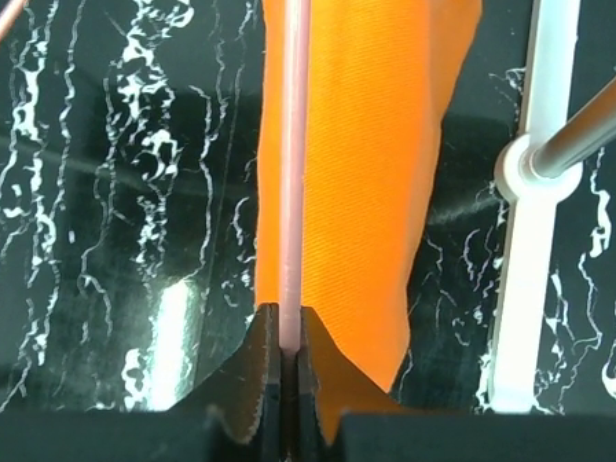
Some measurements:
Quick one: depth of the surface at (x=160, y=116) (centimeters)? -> about 47 centimeters
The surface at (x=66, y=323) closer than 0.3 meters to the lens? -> nope
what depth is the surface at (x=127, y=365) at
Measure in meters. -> about 0.46 meters
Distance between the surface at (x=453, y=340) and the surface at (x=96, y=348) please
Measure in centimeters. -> about 30 centimeters
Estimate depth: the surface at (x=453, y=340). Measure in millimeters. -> about 428 millimeters
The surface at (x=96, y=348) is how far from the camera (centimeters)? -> about 46 centimeters
